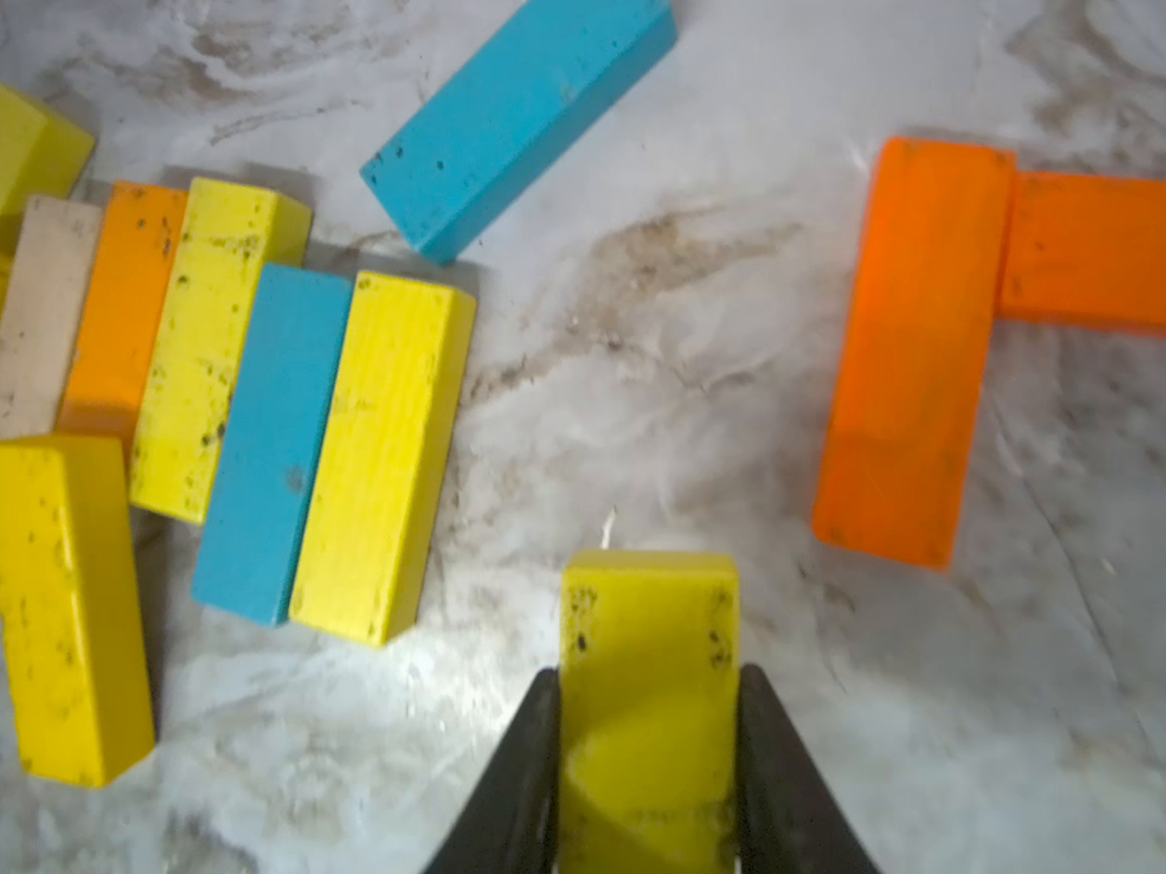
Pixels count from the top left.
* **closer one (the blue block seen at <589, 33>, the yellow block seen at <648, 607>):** The yellow block
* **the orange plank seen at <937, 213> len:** 88 millimetres
